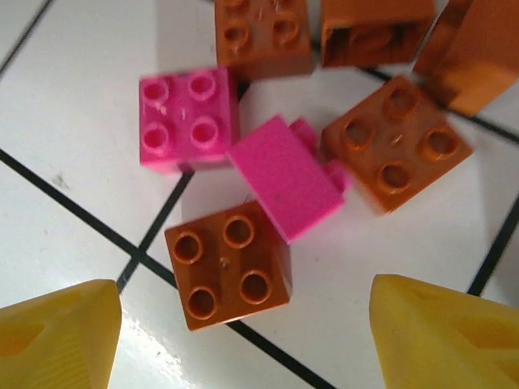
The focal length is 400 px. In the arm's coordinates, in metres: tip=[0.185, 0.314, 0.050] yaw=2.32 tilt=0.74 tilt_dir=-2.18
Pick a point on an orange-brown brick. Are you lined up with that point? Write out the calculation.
Orange-brown brick: at (227, 264)
Where the gripper would land if it went straight down: (255, 292)
Gap right in the picture ~ -0.009 m
Gap up in the picture ~ 0.008 m
Picture right, in the arm's axes = (cos(yaw), sin(yaw)) = (cos(2.32), sin(2.32)) = (-0.681, 0.732)
Picture up, in the arm's axes = (-sin(yaw), cos(yaw)) = (-0.732, -0.681)
Move = gap right * picture right + gap up * picture up = -0.009 * (-0.681, 0.732) + 0.008 * (-0.732, -0.681) = (0.000, -0.012) m
Goal = tip + move = (0.185, 0.314) + (0.000, -0.012) = (0.185, 0.302) m
Length of the move = sqrt(0.000**2 + (-0.012)**2) = 0.012 m
Lined up (within 0.02 m)? 0.012 < 0.02, so yes
